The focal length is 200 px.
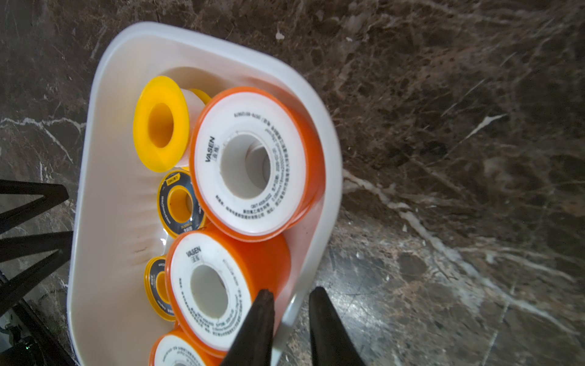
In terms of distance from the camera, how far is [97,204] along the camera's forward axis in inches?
6.41

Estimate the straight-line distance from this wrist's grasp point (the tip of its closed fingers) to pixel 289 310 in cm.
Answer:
0.6

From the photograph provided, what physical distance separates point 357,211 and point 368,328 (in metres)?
0.076

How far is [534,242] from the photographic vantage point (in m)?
0.105

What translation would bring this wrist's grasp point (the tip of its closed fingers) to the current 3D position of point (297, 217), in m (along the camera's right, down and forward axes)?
(0.002, -0.034, 0.006)

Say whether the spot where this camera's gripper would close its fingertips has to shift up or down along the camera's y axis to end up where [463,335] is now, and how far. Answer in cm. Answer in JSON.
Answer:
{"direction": "down", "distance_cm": 3.4}

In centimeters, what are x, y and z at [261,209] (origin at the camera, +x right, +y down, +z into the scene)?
(-1.5, 1.3, 10.3)

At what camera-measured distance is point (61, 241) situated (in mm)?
162

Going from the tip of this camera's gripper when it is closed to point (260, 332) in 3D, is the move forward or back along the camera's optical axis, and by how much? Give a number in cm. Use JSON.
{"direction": "back", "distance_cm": 2.8}

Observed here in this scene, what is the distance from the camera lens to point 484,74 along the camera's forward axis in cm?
10.7

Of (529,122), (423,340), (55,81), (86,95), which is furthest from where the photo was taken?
(55,81)

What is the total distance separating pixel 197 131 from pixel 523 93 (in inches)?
6.63

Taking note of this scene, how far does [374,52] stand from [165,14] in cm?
19.0

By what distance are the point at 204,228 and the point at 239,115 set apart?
0.064 metres

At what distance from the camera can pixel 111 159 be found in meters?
0.161

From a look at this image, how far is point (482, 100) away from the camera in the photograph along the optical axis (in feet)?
0.356

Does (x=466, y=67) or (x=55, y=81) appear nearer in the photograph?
(x=466, y=67)

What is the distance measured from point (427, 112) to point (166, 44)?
15.5cm

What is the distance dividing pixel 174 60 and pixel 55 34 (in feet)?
0.910

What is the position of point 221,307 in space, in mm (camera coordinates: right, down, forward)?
(-41, 69, 120)

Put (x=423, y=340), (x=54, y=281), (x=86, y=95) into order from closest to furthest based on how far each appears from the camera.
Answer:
(x=423, y=340) → (x=86, y=95) → (x=54, y=281)

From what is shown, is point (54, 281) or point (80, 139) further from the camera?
point (54, 281)

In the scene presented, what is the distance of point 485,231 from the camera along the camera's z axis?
11.3 cm

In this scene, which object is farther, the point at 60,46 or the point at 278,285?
the point at 60,46

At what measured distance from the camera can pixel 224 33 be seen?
16.5cm

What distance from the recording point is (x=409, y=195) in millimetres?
125

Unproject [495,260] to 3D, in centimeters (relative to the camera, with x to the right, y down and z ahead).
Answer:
(11.2, 4.0, 11.2)
